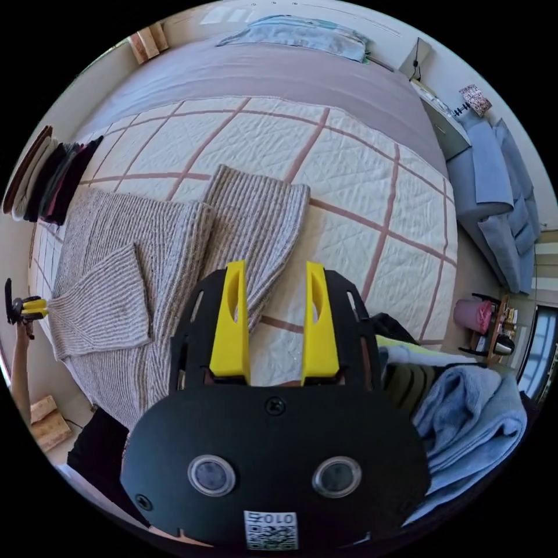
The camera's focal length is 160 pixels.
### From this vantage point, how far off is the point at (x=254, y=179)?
0.168 meters

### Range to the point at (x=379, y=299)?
0.181 meters

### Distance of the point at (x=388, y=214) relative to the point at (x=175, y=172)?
0.301 meters

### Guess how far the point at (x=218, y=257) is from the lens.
0.180 meters

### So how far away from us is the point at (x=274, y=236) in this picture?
0.173 meters

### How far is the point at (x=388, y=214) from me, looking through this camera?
0.180 meters

